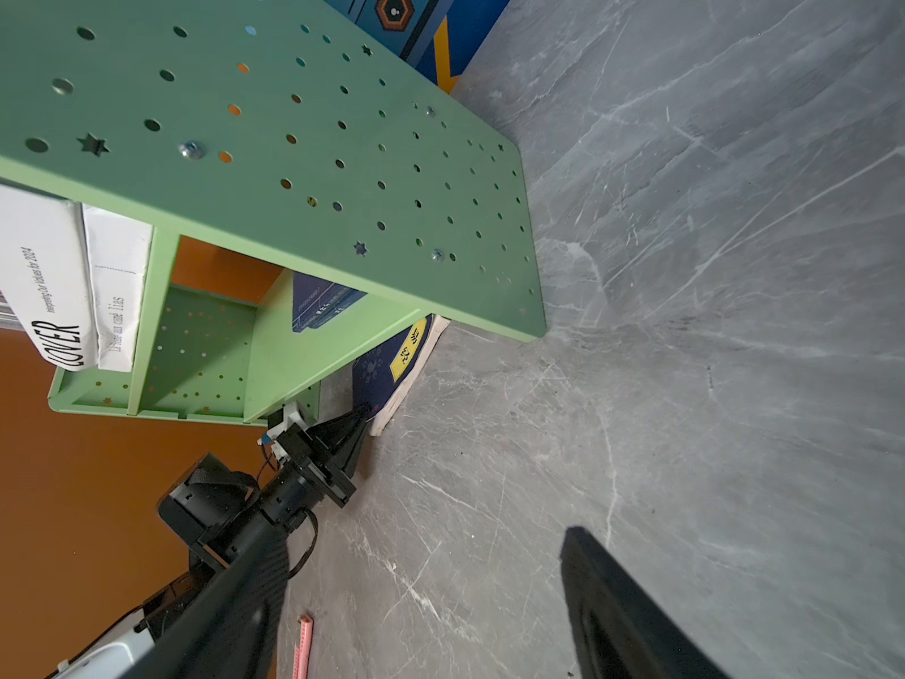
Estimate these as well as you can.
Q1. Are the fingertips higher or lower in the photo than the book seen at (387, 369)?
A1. Lower

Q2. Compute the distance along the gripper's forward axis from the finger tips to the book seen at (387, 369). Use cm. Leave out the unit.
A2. 36.6

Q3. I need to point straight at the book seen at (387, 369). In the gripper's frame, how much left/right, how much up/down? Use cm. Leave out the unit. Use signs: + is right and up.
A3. [-4.1, -18.3]

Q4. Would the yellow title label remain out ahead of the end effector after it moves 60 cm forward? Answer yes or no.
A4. No

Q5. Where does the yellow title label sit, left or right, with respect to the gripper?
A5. left

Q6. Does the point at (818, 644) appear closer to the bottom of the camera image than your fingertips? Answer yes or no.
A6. Yes

